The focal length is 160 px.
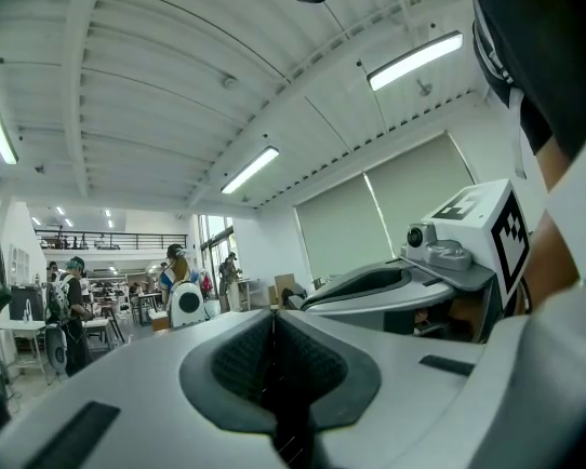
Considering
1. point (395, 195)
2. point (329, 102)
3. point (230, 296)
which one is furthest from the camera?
point (230, 296)

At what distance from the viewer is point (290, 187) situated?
173.60 inches

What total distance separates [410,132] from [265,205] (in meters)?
4.148

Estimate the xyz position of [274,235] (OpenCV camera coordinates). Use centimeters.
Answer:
(-55.9, 1.7, 480.9)

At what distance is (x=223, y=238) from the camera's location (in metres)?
5.164

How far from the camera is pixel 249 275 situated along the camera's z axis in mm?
5347

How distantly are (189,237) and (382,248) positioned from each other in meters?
5.620

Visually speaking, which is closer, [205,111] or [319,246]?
[205,111]

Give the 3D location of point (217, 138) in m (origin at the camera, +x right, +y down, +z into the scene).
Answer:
(-1.106, -1.457, 2.082)

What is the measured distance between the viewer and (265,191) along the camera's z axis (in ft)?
14.058

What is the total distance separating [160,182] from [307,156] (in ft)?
9.908

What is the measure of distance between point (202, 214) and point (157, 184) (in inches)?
55.63

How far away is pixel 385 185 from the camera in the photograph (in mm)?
3379

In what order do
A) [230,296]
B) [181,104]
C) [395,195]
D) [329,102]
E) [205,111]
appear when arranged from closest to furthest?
[181,104], [205,111], [329,102], [395,195], [230,296]

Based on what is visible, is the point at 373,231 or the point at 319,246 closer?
the point at 373,231

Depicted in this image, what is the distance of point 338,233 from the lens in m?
3.976

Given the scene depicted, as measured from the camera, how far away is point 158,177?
2340mm

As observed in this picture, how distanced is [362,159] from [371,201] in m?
0.965

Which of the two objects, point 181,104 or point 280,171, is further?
point 280,171

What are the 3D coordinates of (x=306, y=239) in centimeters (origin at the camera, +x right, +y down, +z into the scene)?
(36.8, 13.2, 442.3)

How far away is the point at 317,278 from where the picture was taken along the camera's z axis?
4299mm

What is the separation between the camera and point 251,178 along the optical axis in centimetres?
347.2

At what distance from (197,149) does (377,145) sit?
11.655ft
